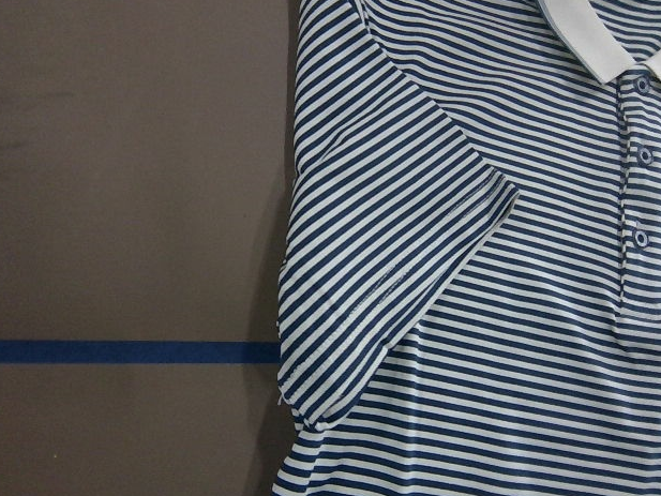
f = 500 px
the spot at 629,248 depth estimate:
28.5 cm
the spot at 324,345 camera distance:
22.3 cm
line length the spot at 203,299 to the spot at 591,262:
21.2 cm
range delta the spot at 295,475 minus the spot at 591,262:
-6.5 cm
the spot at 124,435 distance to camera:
21.4 cm
